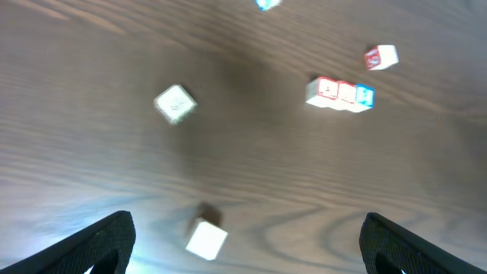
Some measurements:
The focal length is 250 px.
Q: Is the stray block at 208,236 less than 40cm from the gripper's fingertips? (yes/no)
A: yes
